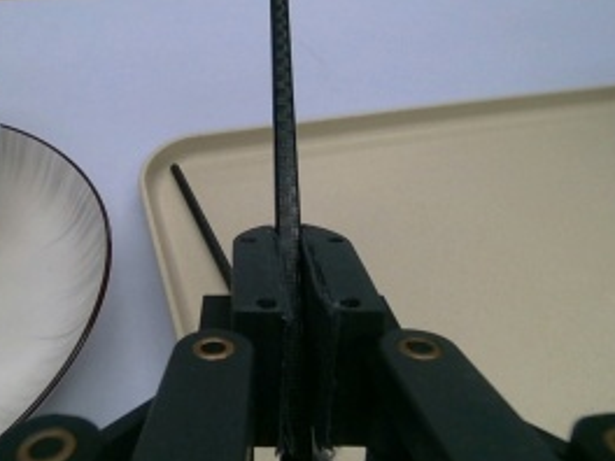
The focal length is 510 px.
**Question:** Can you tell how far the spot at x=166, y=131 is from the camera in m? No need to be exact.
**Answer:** around 0.28 m

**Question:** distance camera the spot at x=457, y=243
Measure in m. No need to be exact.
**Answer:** around 0.25 m

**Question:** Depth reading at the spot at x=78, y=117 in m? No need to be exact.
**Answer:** around 0.27 m

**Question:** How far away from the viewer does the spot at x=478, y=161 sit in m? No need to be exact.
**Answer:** around 0.30 m

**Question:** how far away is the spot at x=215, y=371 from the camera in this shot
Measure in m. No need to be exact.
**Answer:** around 0.06 m

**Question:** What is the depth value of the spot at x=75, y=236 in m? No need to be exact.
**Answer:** around 0.19 m

